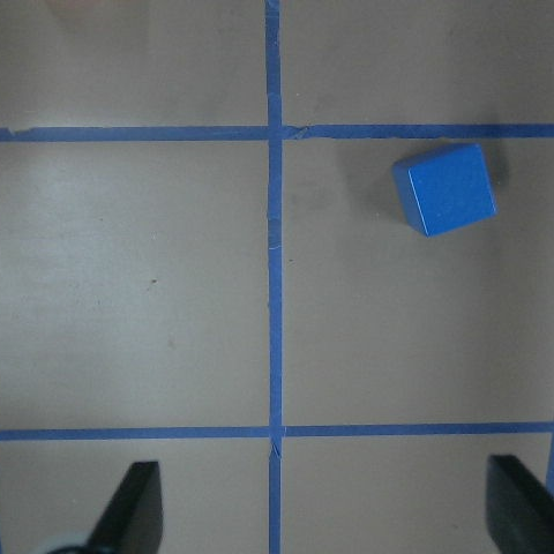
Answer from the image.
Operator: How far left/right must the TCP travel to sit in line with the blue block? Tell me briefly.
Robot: 94 millimeters to the right to line up with the blue block.
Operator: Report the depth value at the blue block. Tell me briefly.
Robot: Roughly 349 millimeters.
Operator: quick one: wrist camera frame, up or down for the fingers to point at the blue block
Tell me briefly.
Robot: I'd say up.
